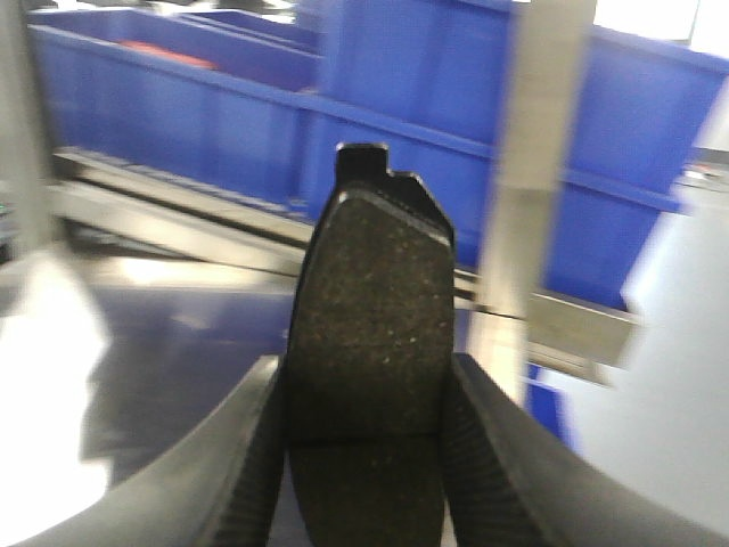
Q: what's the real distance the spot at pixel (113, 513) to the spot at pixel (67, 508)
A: 15.0 inches.
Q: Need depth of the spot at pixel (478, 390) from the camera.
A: 4.0 inches.
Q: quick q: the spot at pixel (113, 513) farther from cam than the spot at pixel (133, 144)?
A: No.
